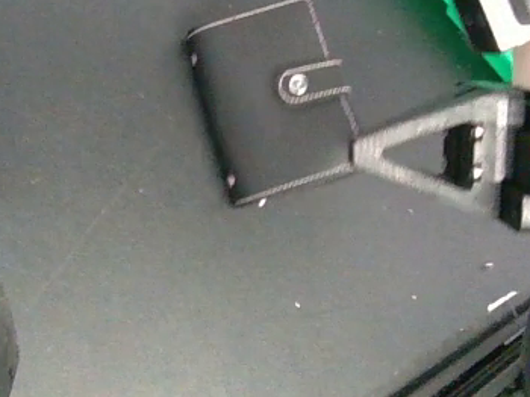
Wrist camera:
The estimated depth of the card holder from the camera is 33 cm.
The span of the card holder from edge to edge is 8 cm.
